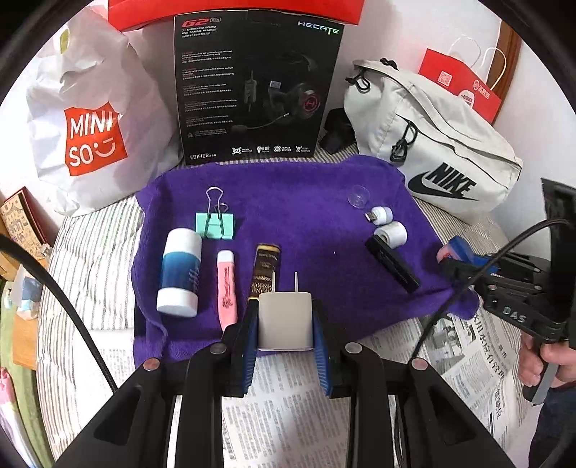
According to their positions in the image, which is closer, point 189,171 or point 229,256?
point 229,256

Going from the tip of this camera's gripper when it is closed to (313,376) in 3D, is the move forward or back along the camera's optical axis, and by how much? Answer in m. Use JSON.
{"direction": "forward", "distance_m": 0.035}

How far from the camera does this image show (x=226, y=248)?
22.1 centimetres

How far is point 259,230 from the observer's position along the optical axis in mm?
240

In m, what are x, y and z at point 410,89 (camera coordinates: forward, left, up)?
(0.201, -0.169, 0.214)

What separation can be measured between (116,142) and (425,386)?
299 millimetres

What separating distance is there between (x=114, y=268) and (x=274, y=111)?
285 millimetres

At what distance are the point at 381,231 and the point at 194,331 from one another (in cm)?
21.7

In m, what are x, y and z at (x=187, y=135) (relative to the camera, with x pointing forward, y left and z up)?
(0.258, 0.135, 0.160)

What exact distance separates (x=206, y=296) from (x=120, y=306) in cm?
9.8

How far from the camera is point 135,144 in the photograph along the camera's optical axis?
0.192m

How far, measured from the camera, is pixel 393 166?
285mm

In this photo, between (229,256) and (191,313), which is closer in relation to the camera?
(191,313)

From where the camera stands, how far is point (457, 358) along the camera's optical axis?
0.177 meters

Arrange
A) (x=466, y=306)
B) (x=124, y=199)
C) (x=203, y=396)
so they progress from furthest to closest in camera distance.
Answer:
1. (x=124, y=199)
2. (x=466, y=306)
3. (x=203, y=396)

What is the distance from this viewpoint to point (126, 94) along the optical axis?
131 mm

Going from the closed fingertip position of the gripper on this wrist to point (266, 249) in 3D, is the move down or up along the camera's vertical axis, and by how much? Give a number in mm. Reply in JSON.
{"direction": "up", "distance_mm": 35}

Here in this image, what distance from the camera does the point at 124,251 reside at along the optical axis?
20.8 cm

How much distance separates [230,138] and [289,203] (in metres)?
0.133

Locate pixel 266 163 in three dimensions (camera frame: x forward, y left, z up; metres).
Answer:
(0.259, 0.022, 0.106)

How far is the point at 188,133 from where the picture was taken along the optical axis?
255mm

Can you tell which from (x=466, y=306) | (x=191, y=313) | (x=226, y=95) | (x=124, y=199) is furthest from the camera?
(x=124, y=199)

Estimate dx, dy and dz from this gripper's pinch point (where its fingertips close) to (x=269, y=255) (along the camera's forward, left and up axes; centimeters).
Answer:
(8.2, 1.4, 3.0)

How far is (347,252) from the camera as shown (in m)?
0.238

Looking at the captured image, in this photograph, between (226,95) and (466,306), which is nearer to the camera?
(466,306)

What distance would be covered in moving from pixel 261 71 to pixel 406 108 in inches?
7.97

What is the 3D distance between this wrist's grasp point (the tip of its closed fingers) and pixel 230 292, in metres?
0.071
